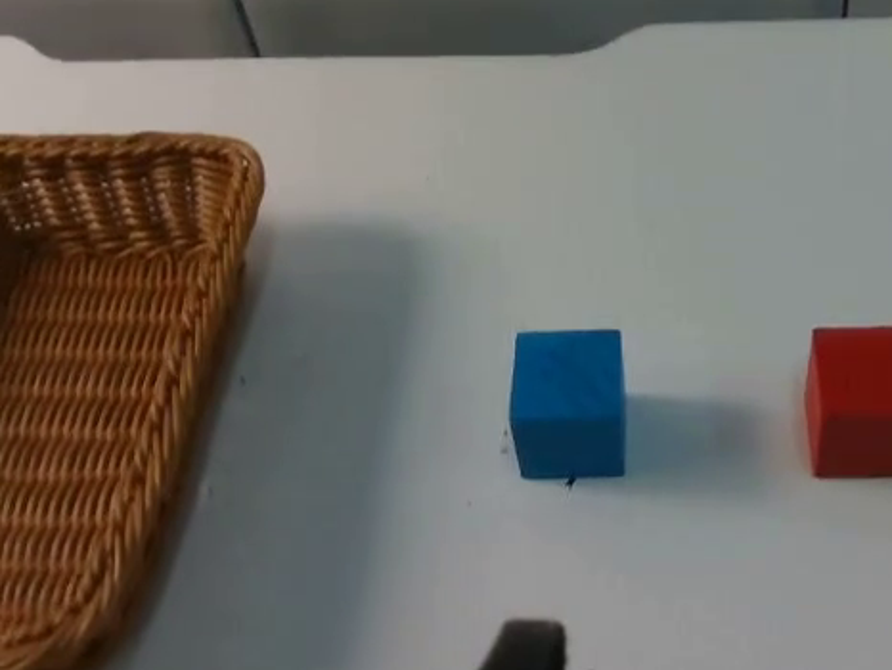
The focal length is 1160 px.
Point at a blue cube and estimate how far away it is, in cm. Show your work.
Location: (567, 379)
Edges: (567, 332), (567, 477)
Span in pixels = 477 - 332 = 145 px
Actual span ≈ 6.7 cm
Distance = focal length · actual span / span in pixels = 1160 · 6.7 / 145 = 53.6 cm
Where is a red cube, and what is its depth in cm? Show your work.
Location: (869, 399)
Edges: (868, 327), (872, 476)
Span in pixels = √((872 - 868)² + (476 - 327)²) = 149 px
Actual span ≈ 6.7 cm
Distance = focal length · actual span / span in pixels = 1160 · 6.7 / 149 = 52.2 cm
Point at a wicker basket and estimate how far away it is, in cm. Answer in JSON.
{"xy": [125, 230], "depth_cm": 62.8}
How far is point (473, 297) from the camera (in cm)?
61.5
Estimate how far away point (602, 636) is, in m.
0.49
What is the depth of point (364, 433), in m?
0.56
